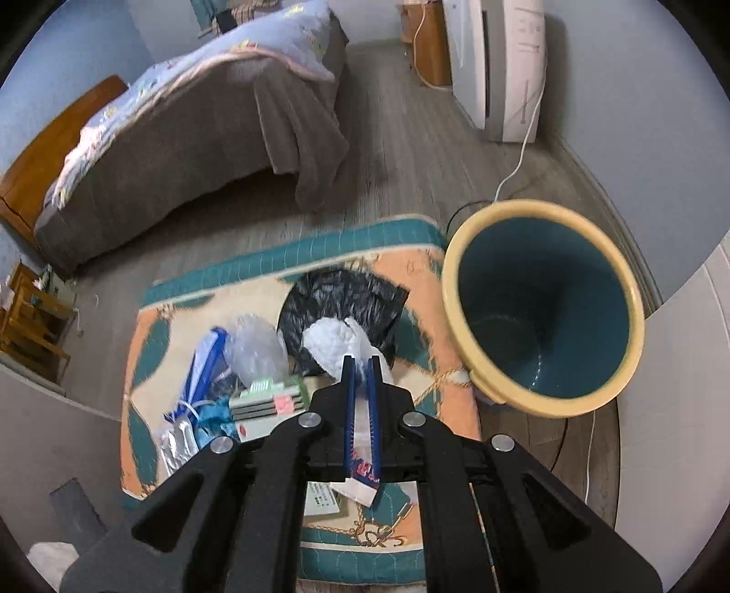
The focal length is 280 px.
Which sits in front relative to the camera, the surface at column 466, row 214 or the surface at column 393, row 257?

The surface at column 393, row 257.

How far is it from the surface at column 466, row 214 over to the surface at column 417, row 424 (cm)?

67.4 centimetres.

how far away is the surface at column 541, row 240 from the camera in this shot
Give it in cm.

31.8 centimetres.

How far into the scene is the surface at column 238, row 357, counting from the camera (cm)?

26.1 centimetres.

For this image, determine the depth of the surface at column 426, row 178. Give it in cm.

74.5 centimetres.

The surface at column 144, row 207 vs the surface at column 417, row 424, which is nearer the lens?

The surface at column 417, row 424.

